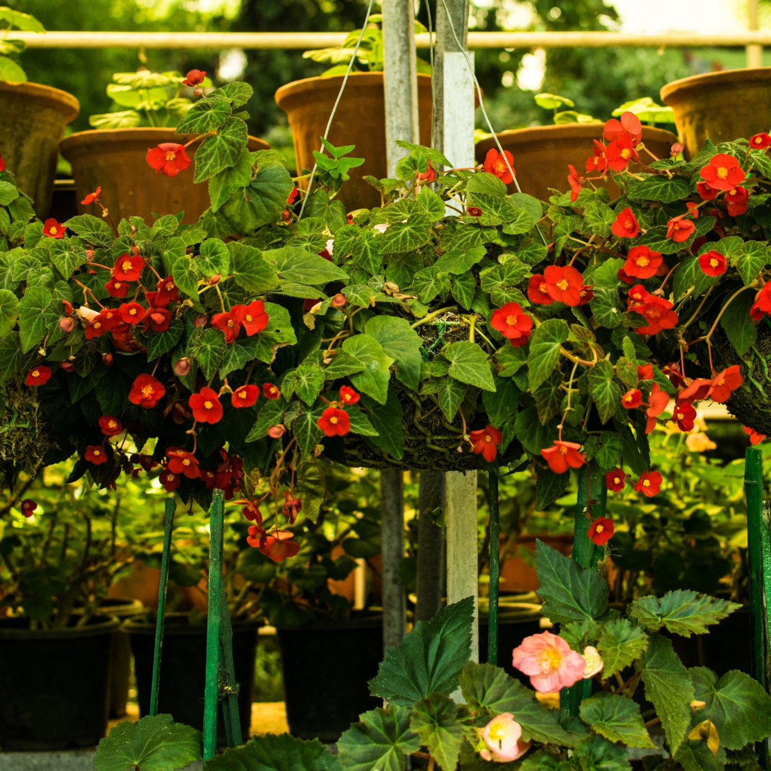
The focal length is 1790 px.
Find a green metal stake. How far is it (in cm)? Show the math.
Pixel: (762, 594)
Edge pixels: (750, 449), (765, 766)
Apparent size = √((765 − 750)² + (766 − 449)²) = 317 px
Actual size ≈ 42.9 cm
Distance from the camera = focal length × actual size / apparent size = 1790 × 42.9 / 317 = 242.2 cm
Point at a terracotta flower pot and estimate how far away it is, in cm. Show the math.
Pixel: (134, 174)
Edge pixels: (59, 150), (265, 149)
Apparent size = √((265 − 59)² + (150 − 149)²) = 206 px
Actual size ≈ 30.4 cm
Distance from the camera = focal length × actual size / apparent size = 1790 × 30.4 / 206 = 264.2 cm
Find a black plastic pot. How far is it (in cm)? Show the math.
Pixel: (50, 683)
Edge pixels: (46, 751), (51, 630)
Apparent size = √((51 − 46)² + (751 − 630)²) = 121 px
Actual size ≈ 21.1 cm
Distance from the camera = focal length × actual size / apparent size = 1790 × 21.1 / 121 = 312.1 cm
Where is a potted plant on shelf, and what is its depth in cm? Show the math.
Pixel: (50, 617)
Edge pixels: (44, 748), (61, 475)
Apparent size = √((61 − 44)² + (748 − 475)²) = 274 px
Actual size ≈ 49.0 cm
Distance from the camera = focal length × actual size / apparent size = 1790 × 49.0 / 274 = 320.1 cm
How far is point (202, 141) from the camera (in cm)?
227.8
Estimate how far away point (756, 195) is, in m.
2.223
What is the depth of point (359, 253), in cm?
225.7
